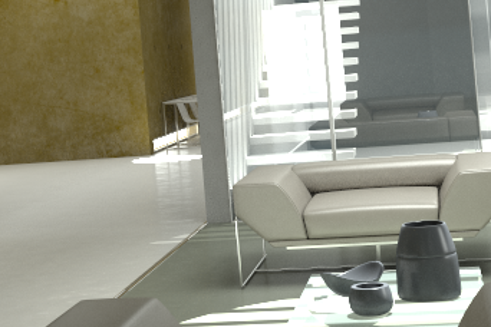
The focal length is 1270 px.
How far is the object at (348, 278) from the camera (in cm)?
553.0
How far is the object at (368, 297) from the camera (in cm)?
513.4
